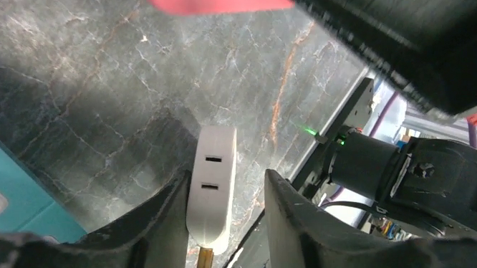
Question: Compute the depth of the white adapter @ (212, 181) in camera coordinates. (in centimetres) No need to be exact.
Answer: The depth is 13 centimeters.

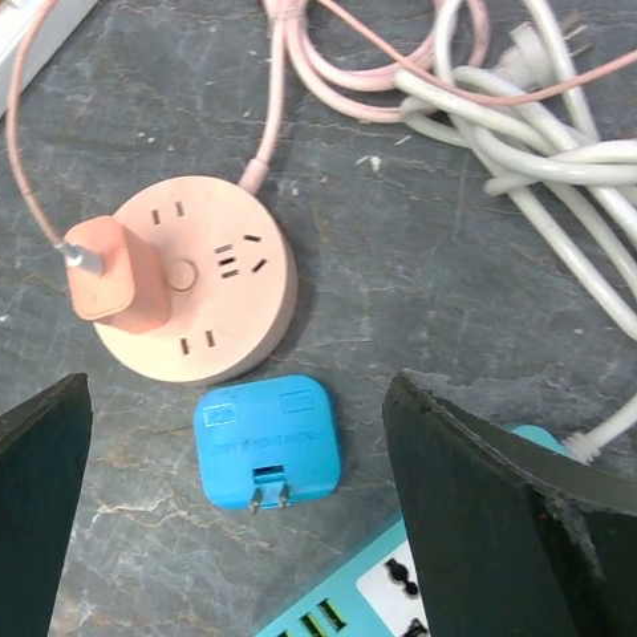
Question: Compute the depth of the socket @ (193, 215) in camera coordinates. (in centimetres) No need to be exact.
Answer: The depth is 28 centimeters.

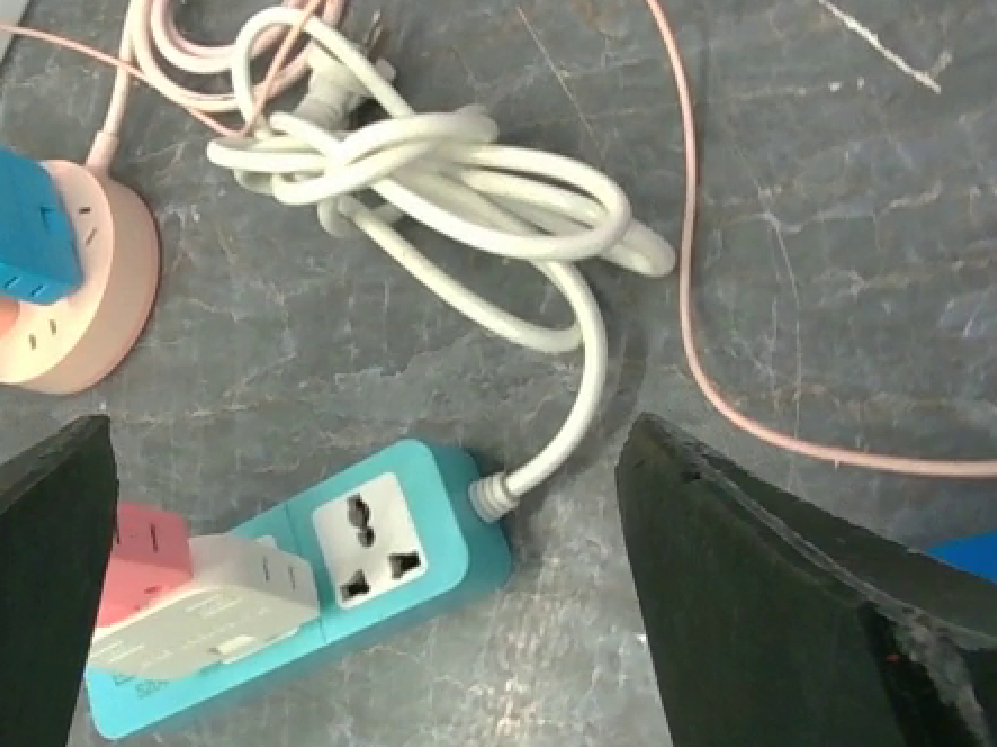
Question: Compute the depth of the white plug @ (244, 601) in camera coordinates. (in centimetres) No need to be exact.
Answer: The depth is 28 centimeters.

